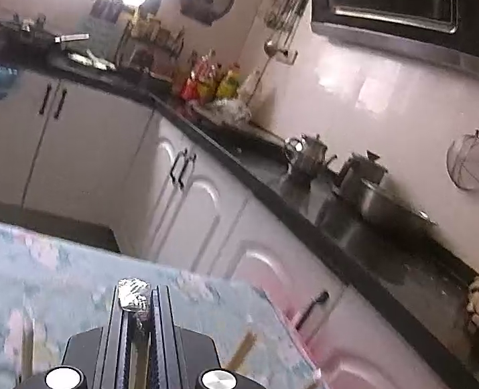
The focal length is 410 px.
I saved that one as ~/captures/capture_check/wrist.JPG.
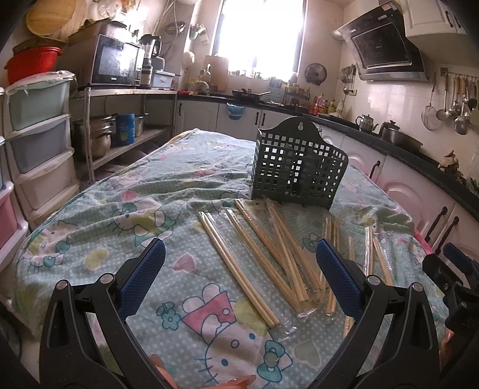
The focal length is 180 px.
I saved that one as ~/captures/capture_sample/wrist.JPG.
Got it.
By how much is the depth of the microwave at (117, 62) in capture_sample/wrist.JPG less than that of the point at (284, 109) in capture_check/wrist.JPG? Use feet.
4

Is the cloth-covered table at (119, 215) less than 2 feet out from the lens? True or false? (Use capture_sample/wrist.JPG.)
True.

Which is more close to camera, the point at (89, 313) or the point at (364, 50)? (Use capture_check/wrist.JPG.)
point at (89, 313)

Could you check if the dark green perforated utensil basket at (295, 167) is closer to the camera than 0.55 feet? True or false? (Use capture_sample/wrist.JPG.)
False.

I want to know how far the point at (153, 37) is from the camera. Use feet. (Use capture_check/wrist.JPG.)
7

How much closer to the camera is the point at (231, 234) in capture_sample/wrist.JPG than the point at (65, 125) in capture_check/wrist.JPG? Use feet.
4

